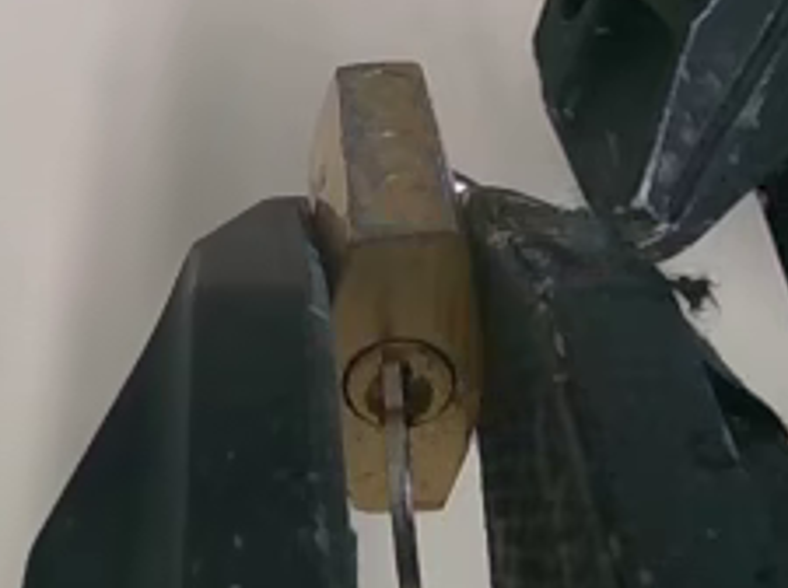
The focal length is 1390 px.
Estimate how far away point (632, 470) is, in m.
0.07
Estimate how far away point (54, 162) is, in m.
0.33
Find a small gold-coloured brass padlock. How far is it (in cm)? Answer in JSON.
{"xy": [394, 292], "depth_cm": 9.5}
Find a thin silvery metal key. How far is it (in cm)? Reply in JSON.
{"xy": [404, 537], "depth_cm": 9.8}
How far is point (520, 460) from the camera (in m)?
0.08
